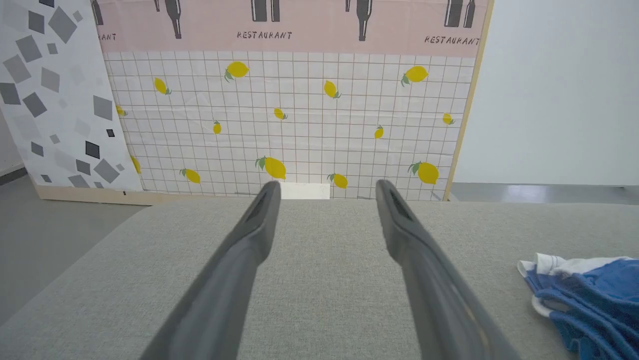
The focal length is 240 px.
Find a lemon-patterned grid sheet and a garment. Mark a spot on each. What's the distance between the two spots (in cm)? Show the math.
Lemon-patterned grid sheet: pixel (242, 119), depth ~ 86.2 cm
Garment: pixel (584, 289), depth ~ 20.8 cm
Gap in the image plane ~ 58.8 cm
Depth gap = 86.2 - 20.8 = 65.4 cm
Total distance = sqrt(gap in the image plane**2 + depth gap**2) = sqrt(58.8**2 + 65.4**2) = 87.9 cm
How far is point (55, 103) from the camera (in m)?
0.862
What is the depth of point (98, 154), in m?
0.950
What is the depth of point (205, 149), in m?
0.918
